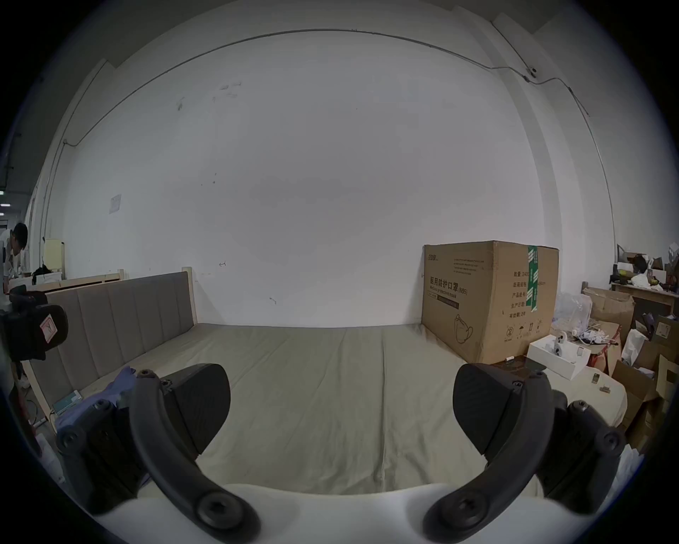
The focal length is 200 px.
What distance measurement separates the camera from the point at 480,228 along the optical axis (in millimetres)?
1140

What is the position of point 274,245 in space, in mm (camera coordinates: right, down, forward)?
(-381, -154, 1127)

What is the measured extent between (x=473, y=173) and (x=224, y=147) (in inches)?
68.31

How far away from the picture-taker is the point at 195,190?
3.482ft

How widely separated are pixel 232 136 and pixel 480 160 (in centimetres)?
176.6

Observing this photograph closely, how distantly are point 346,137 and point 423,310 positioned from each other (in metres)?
1.186

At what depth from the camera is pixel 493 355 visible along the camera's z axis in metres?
0.606

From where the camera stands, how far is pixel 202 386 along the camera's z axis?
0.203ft

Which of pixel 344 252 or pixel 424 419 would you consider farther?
pixel 344 252

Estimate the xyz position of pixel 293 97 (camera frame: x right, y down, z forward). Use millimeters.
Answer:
(-320, -1213, 1030)

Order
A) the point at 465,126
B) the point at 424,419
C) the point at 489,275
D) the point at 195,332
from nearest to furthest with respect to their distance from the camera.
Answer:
the point at 424,419 < the point at 489,275 < the point at 195,332 < the point at 465,126

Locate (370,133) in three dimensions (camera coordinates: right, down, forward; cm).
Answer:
(19.4, -88.4, 107.9)

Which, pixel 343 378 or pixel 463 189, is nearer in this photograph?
pixel 343 378

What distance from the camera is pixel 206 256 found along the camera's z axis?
110.7cm

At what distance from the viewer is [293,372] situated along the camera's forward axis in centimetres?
66.6

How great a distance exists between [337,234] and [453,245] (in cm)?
63.2

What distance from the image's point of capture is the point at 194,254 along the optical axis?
1.100 meters

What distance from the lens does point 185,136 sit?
3.297 feet

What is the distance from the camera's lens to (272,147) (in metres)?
1.067

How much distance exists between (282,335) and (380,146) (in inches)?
49.93

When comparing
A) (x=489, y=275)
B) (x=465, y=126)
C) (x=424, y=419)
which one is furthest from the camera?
(x=465, y=126)

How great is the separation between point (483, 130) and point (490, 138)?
0.084 meters
